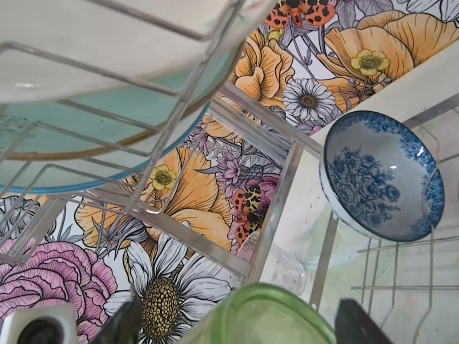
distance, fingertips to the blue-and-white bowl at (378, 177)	27.4 centimetres.
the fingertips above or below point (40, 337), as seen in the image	Above.
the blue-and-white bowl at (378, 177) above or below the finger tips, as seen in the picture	Above.
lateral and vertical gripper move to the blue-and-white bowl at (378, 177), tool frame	15.1 centimetres right; 9.1 centimetres down.
